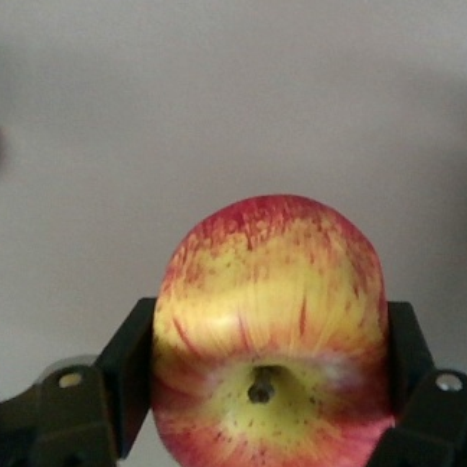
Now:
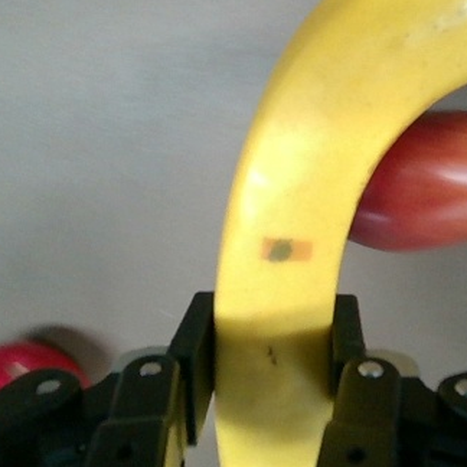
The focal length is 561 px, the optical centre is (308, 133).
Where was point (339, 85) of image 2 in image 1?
out of view
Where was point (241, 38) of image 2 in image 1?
out of view
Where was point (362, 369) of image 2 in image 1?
on the gripper
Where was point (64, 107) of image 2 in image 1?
out of view
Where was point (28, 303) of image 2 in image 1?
out of view
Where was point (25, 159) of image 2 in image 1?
out of view
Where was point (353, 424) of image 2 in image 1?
on the gripper
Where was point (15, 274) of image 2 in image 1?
out of view
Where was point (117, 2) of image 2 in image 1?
out of view
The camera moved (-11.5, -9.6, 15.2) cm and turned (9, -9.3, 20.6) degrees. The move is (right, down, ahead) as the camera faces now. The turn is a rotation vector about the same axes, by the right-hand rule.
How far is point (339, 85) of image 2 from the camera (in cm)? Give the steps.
In image 1: out of view, so can't triangulate
Depth ≈ 12.4 cm
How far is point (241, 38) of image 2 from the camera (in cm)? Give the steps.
In image 1: out of view, so can't triangulate
Depth ≈ 29.6 cm
